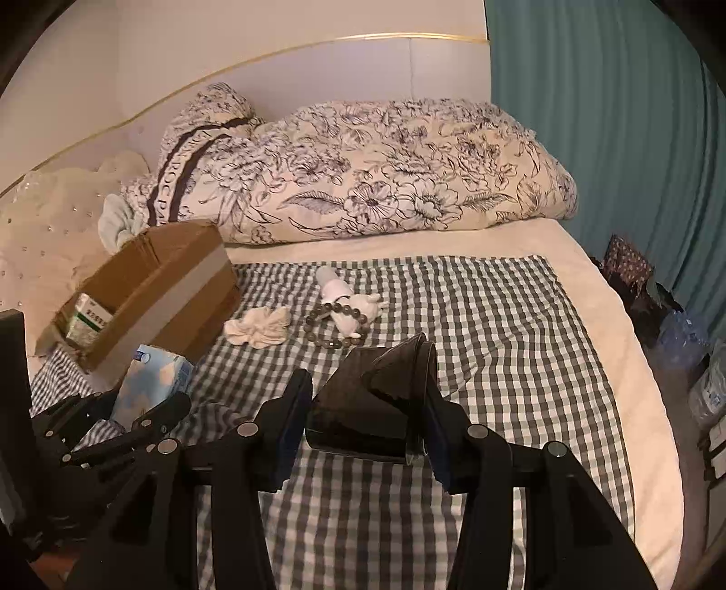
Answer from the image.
Input: Relative to the camera, is the point at [126, 237] farther off than the checked blanket at [499, 341]?
(A) No
(B) Yes
Output: (B) Yes
Input: Compared with the point at [224, 162], is the point at [213, 240] closer to the camera?
(A) No
(B) Yes
Output: (B) Yes
Input: Where along the depth axis is the point at [498, 419], counting from the camera?
(A) 40.2 inches
(B) 9.8 inches
(C) 15.7 inches
(D) 25.1 inches
Output: (B) 9.8 inches
Input: Taking 10 inches as the threshold, is the point at [399, 196] beyond it from the camera?
(A) Yes
(B) No
Output: (A) Yes
